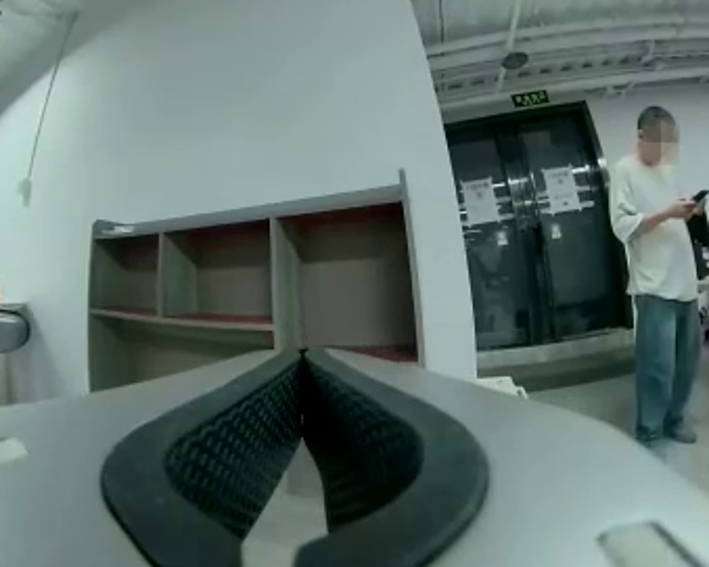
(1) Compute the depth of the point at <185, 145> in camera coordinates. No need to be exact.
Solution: Somewhere near 78 centimetres.
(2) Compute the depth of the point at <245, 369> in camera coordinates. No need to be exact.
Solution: Somewhere near 10 centimetres.
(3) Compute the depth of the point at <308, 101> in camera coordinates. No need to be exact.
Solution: Somewhere near 68 centimetres.
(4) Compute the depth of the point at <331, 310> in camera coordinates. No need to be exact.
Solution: Somewhere near 68 centimetres.
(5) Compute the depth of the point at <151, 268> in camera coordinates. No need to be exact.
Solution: Somewhere near 79 centimetres.
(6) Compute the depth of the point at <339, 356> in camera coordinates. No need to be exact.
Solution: Somewhere near 11 centimetres.
